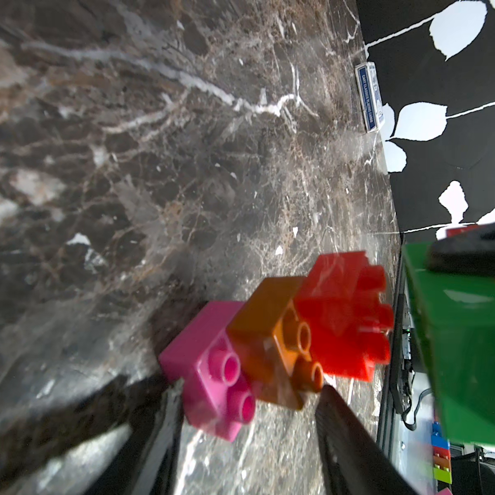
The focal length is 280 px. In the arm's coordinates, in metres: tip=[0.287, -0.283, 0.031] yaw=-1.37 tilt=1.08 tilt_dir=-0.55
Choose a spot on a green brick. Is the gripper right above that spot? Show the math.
Green brick: at (482, 344)
Spot straight below the gripper: (243, 397)
Error right in the picture ≈ 0.001 m
Error up in the picture ≈ 0.020 m
Picture right, in the arm's axes = (cos(yaw), sin(yaw)) = (cos(-1.37), sin(-1.37)) = (0.199, -0.980)
Picture up, in the arm's axes = (-sin(yaw), cos(yaw)) = (0.980, 0.199)
Move = error right × picture right + error up × picture up = 0.001 × (0.199, -0.980) + 0.020 × (0.980, 0.199) = (0.020, 0.003) m
New position = tip + move = (0.287, -0.283) + (0.020, 0.003) = (0.307, -0.280) m
Length of the move = √(0.020² + 0.003²) = 0.02022 m
Lined up (within 0.02 m)? 0.02022 ≥ 0.02, so no
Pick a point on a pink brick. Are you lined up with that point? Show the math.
Pink brick: at (199, 358)
Spot straight below the gripper: (243, 397)
Error right in the picture ≈ -0.019 m
Error up in the picture ≈ 0.014 m
Picture right, in the arm's axes = (cos(yaw), sin(yaw)) = (cos(-1.37), sin(-1.37)) = (0.199, -0.980)
Picture up, in the arm's axes = (-sin(yaw), cos(yaw)) = (0.980, 0.199)
Move = error right × picture right + error up × picture up = -0.019 × (0.199, -0.980) + 0.014 × (0.980, 0.199) = (0.010, 0.021) m
New position = tip + move = (0.287, -0.283) + (0.010, 0.021) = (0.297, -0.262) m
Length of the move = √(0.010² + 0.021²) = 0.023 m
Lined up (within 0.02 m)? 0.023 ≥ 0.02, so no
